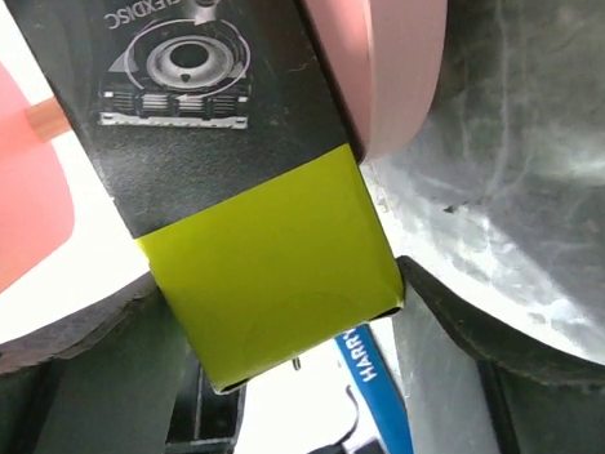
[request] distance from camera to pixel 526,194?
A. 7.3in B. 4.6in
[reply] B.
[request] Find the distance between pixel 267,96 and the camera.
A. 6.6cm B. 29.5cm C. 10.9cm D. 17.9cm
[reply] C.
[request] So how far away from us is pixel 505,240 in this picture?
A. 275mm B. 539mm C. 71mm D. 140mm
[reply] D.
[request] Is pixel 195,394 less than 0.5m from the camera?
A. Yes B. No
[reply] A.
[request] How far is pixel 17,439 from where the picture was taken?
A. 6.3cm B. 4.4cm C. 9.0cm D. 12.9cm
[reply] A.
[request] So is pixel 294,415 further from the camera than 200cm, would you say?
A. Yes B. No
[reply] B.
